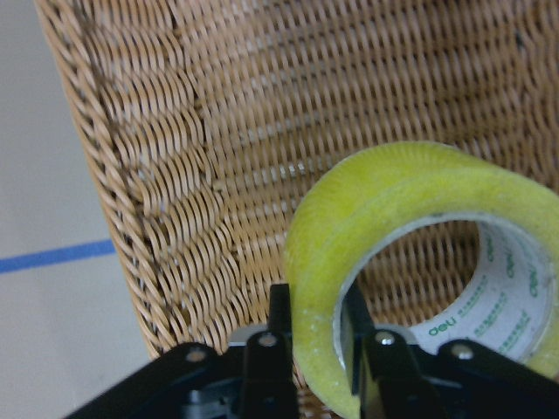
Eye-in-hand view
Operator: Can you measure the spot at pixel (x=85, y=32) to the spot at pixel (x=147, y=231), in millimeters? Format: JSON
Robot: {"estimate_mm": 84}
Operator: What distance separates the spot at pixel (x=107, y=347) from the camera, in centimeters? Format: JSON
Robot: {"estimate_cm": 27.1}
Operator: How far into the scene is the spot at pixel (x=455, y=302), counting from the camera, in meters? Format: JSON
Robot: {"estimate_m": 0.216}
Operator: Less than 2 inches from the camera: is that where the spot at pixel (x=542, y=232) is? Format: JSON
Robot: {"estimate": false}
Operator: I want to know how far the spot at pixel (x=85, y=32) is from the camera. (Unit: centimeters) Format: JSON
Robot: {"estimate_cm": 16.1}
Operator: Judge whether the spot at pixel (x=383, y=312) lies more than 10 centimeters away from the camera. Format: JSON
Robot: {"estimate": true}
